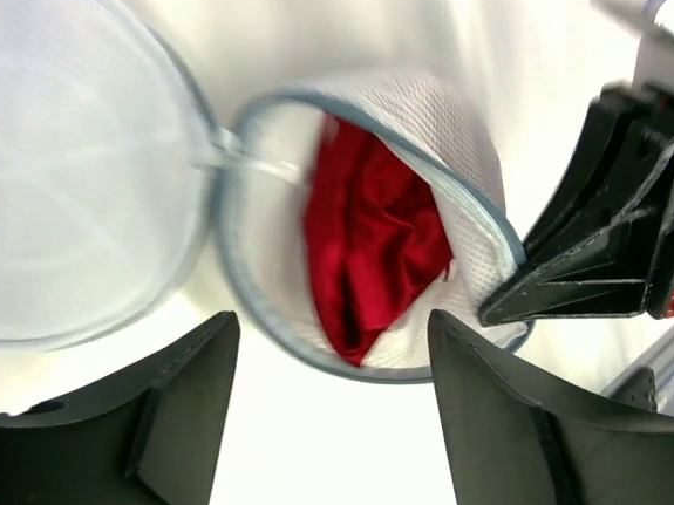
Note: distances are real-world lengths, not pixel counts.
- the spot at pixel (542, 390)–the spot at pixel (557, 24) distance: 41.8 centimeters
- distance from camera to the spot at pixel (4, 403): 21.3 centimeters
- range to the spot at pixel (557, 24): 40.1 centimeters
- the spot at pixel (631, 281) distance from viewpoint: 23.6 centimeters
